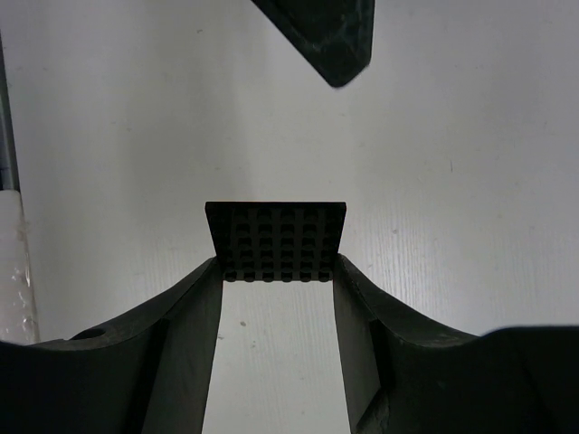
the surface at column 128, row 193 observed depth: 0.349m
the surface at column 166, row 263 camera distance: 0.351m
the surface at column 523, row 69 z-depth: 0.338m
